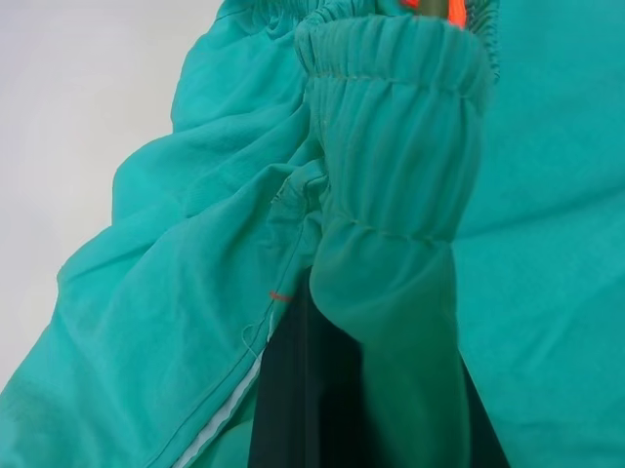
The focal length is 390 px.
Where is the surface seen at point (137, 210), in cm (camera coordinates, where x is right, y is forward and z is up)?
(-6.2, 13.5, 0.9)

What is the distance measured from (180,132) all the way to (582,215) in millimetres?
145

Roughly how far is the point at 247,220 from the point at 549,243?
0.350 feet

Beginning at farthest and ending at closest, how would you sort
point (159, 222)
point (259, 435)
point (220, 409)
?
point (159, 222), point (220, 409), point (259, 435)

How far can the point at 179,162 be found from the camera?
131mm

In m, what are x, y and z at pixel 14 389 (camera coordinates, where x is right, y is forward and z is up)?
(-0.099, 0.126, -0.051)

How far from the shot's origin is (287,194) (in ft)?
0.315

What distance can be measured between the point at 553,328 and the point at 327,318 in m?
0.109

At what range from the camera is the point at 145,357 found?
0.335ft

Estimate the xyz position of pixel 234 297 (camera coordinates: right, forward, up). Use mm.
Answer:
(-19, 95, -15)

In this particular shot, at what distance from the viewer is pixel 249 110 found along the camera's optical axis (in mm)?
132

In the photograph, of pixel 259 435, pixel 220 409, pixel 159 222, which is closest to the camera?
pixel 259 435

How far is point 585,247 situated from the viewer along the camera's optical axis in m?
0.132

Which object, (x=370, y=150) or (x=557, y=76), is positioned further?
(x=557, y=76)

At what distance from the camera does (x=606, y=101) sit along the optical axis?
13.3 centimetres

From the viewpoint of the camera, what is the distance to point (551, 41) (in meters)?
0.138

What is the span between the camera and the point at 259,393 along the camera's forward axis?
0.203ft

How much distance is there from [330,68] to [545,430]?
0.139 m

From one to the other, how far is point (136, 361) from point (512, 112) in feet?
0.481

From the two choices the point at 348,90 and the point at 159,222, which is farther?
the point at 159,222

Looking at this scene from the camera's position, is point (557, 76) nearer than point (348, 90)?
No

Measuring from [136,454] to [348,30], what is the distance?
110mm

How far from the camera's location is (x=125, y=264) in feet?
0.417
